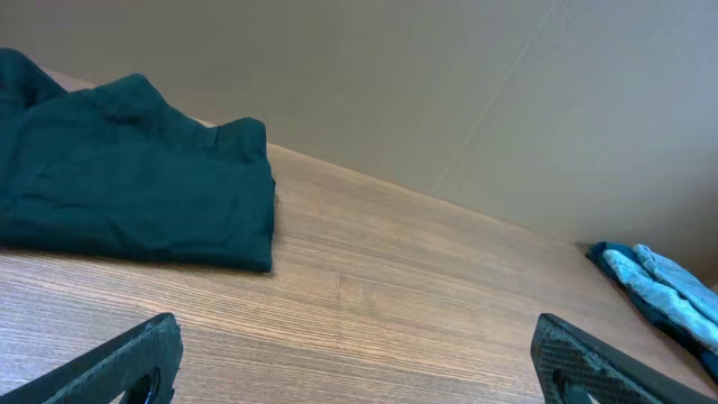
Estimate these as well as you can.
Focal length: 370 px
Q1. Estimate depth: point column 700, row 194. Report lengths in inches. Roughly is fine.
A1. 28 inches

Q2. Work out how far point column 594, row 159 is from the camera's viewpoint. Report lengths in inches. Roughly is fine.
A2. 26 inches

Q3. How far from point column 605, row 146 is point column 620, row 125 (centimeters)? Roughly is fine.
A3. 4 centimeters

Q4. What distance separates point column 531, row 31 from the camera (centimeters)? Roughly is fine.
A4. 53 centimeters

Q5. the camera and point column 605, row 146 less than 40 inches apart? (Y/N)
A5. Y

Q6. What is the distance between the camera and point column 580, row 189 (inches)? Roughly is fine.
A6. 27 inches

